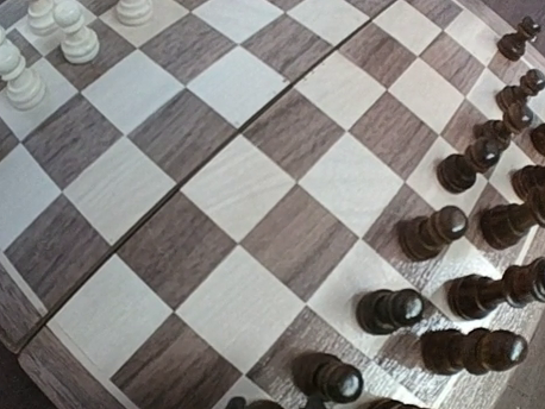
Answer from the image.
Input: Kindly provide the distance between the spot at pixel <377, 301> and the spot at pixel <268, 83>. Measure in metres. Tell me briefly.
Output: roughly 0.092 m
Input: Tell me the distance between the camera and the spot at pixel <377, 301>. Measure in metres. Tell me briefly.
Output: 0.121 m from the camera.
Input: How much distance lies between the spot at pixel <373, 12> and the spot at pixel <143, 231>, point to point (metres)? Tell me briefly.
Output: 0.148 m
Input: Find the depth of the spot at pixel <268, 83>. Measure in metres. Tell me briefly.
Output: Depth: 0.154 m.
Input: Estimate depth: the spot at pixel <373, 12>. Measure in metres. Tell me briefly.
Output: Estimated at 0.178 m.
